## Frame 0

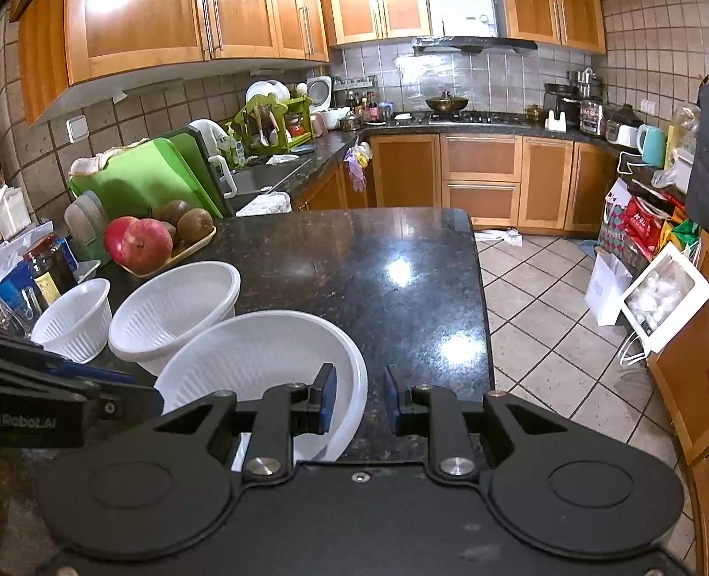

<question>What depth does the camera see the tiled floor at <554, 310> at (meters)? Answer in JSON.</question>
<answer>{"estimate_m": 1.73}</answer>
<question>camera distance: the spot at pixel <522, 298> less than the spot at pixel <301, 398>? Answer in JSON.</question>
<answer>{"estimate": false}</answer>
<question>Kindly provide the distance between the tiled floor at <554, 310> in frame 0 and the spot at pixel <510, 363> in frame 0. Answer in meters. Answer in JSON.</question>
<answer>{"estimate_m": 0.54}</answer>
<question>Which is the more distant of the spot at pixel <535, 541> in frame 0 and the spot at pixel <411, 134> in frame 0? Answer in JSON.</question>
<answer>{"estimate": "spot at pixel <411, 134> in frame 0"}</answer>
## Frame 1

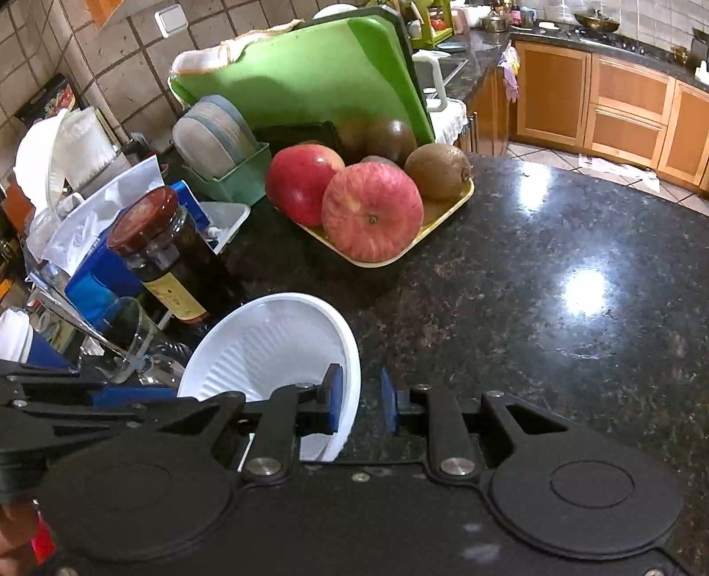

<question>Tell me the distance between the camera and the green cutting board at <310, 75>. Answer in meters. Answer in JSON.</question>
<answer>{"estimate_m": 0.36}</answer>
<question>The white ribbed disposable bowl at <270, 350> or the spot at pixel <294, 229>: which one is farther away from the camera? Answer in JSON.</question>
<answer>{"estimate": "spot at pixel <294, 229>"}</answer>
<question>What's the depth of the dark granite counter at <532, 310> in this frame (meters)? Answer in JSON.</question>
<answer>{"estimate_m": 0.23}</answer>
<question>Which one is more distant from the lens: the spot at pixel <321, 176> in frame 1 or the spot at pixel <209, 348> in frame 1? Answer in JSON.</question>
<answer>{"estimate": "spot at pixel <321, 176> in frame 1"}</answer>
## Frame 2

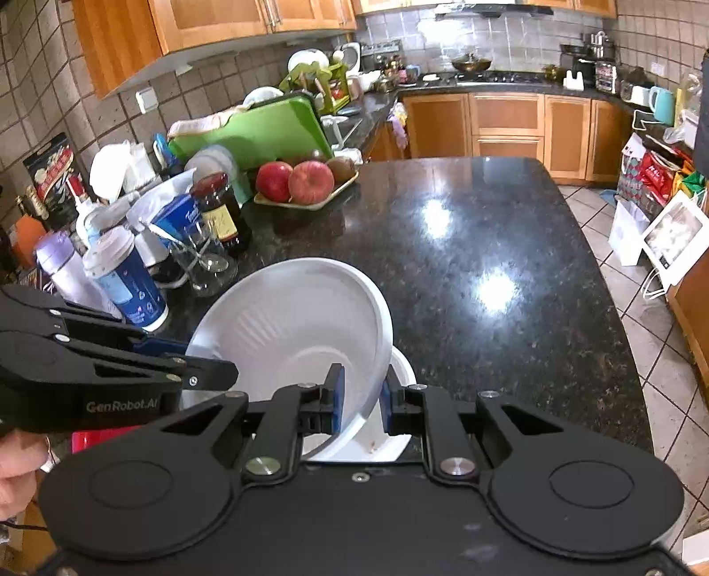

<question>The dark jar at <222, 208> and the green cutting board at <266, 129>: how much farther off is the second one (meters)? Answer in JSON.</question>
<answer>{"estimate_m": 0.19}</answer>
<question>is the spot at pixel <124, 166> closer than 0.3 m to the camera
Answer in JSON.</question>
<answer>{"estimate": false}</answer>
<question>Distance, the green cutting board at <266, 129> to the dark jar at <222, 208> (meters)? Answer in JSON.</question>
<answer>{"estimate_m": 0.31}</answer>
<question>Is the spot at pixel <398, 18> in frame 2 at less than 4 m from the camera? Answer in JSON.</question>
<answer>{"estimate": true}</answer>
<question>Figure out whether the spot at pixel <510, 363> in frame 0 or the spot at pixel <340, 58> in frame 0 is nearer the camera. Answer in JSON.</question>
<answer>{"estimate": "spot at pixel <510, 363> in frame 0"}</answer>
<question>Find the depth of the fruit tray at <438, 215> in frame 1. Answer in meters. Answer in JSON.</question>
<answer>{"estimate_m": 0.30}</answer>
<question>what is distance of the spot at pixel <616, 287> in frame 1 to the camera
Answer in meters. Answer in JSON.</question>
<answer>{"estimate_m": 0.22}</answer>
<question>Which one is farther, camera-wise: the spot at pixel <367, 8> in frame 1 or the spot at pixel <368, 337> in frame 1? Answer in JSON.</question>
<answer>{"estimate": "spot at pixel <367, 8> in frame 1"}</answer>
